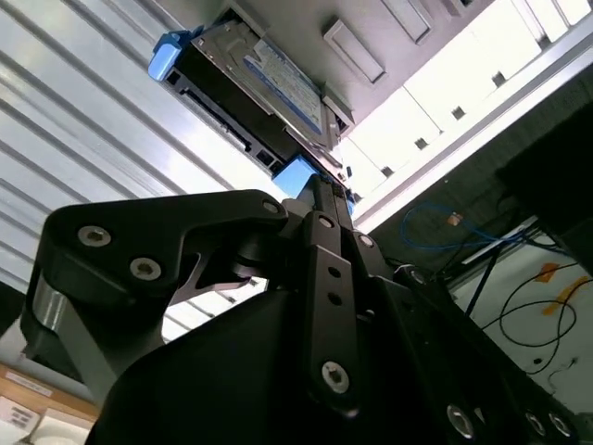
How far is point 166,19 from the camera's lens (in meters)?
0.286

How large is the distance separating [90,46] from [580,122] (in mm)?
1290

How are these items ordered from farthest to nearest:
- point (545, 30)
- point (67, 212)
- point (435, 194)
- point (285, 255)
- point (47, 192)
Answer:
point (435, 194), point (47, 192), point (545, 30), point (285, 255), point (67, 212)

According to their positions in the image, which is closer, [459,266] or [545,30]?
[545,30]

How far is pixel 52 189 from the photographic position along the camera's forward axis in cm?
37.0

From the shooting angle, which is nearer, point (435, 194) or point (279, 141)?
point (279, 141)

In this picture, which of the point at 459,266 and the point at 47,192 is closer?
the point at 47,192

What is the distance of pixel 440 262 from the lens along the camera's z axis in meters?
1.406

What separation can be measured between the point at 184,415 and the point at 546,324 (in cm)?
171.8

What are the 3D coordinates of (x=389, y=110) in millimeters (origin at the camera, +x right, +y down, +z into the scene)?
(82, -96, 319)

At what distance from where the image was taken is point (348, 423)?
60mm

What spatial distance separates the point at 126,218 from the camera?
8.2cm

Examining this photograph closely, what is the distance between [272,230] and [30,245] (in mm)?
416

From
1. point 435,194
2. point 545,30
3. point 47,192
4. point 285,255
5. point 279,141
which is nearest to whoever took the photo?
point 285,255

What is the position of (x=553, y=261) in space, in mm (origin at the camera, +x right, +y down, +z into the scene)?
(888, 143, 1249)

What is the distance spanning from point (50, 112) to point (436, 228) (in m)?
1.253

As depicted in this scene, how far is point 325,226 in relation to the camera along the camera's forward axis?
4.70 inches

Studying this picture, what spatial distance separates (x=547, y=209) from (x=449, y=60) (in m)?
0.957

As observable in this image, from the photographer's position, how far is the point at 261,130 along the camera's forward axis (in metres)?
0.173

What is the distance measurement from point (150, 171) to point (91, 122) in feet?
0.216

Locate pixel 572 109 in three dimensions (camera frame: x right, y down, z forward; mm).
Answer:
(820, -328, 1076)

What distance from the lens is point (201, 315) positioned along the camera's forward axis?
462mm

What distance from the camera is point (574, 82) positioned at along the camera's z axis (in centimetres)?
103.5
